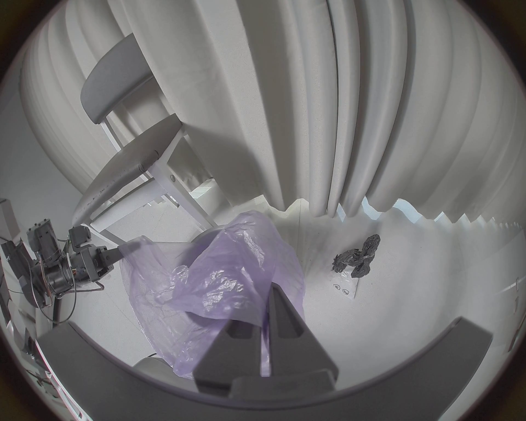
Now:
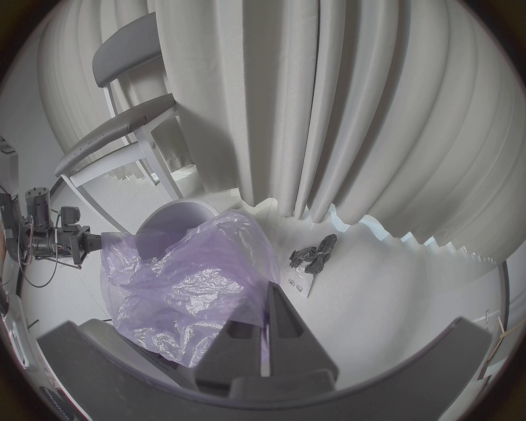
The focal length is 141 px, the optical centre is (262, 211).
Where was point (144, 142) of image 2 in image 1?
[162, 177]
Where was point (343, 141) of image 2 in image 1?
[373, 133]
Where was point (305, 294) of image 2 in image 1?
[352, 296]
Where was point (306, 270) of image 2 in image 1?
[354, 275]
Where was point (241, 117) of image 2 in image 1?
[259, 125]
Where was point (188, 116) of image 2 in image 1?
[198, 134]
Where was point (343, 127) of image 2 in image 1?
[372, 118]
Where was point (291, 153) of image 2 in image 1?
[321, 154]
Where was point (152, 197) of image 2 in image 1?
[176, 220]
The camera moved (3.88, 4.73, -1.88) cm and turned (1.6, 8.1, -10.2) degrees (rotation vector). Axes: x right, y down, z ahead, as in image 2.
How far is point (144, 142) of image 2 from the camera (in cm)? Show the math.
Match in image 1: (162, 177)
Lens distortion: too large to triangulate
Estimated depth ≈ 21.8 cm
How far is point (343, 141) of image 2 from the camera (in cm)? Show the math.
Match in image 1: (373, 133)
Lens distortion: too large to triangulate
Estimated depth ≈ 29.0 cm
